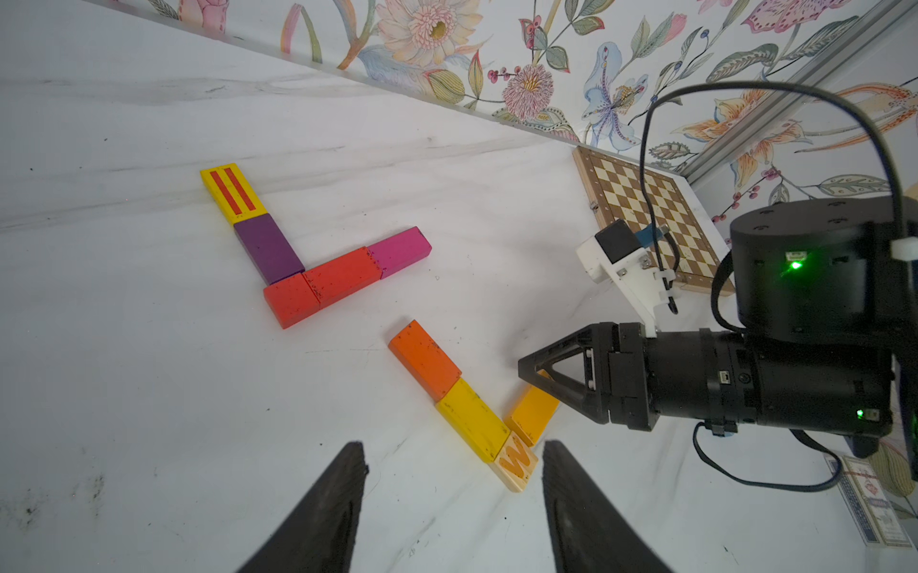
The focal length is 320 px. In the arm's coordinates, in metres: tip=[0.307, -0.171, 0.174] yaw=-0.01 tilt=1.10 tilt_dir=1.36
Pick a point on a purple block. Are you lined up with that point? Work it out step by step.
Purple block: at (275, 259)
Going straight down, the gripper lands at: (367, 487)
Error right in the image ≈ -0.096 m
Error up in the image ≈ 0.145 m
Image right, in the arm's axes = (cos(yaw), sin(yaw)) = (cos(-0.01), sin(-0.01)) = (1.000, -0.010)
Image up, in the arm's axes = (-sin(yaw), cos(yaw)) = (0.010, 1.000)
Move = error right · image right + error up · image up = -0.096 · (1.000, -0.010) + 0.145 · (0.010, 1.000) = (-0.095, 0.146) m
Target = tip + move = (0.307, -0.171) + (-0.095, 0.146) = (0.212, -0.025) m
Distance to move = √((-0.095)² + 0.146²) = 0.174 m
Lined up (within 0.02 m)? 0.174 ≥ 0.02, so no
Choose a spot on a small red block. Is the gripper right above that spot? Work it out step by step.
Small red block: at (291, 299)
Going straight down, the gripper lands at: (367, 487)
Error right in the image ≈ -0.076 m
Error up in the image ≈ 0.114 m
Image right, in the arm's axes = (cos(yaw), sin(yaw)) = (cos(-0.01), sin(-0.01)) = (1.000, -0.010)
Image up, in the arm's axes = (-sin(yaw), cos(yaw)) = (0.010, 1.000)
Move = error right · image right + error up · image up = -0.076 · (1.000, -0.010) + 0.114 · (0.010, 1.000) = (-0.075, 0.115) m
Target = tip + move = (0.307, -0.171) + (-0.075, 0.115) = (0.232, -0.056) m
Distance to move = √((-0.075)² + 0.115²) = 0.137 m
Lined up (within 0.02 m)? 0.137 ≥ 0.02, so no
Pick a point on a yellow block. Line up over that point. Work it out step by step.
Yellow block: at (464, 408)
Going straight down, the gripper lands at: (367, 487)
Error right in the image ≈ 0.066 m
Error up in the image ≈ 0.052 m
Image right, in the arm's axes = (cos(yaw), sin(yaw)) = (cos(-0.01), sin(-0.01)) = (1.000, -0.010)
Image up, in the arm's axes = (-sin(yaw), cos(yaw)) = (0.010, 1.000)
Move = error right · image right + error up · image up = 0.066 · (1.000, -0.010) + 0.052 · (0.010, 1.000) = (0.067, 0.051) m
Target = tip + move = (0.307, -0.171) + (0.067, 0.051) = (0.374, -0.120) m
Distance to move = √(0.067² + 0.051²) = 0.084 m
Lined up before moving (within 0.02 m)? 0.084 ≥ 0.02, so no
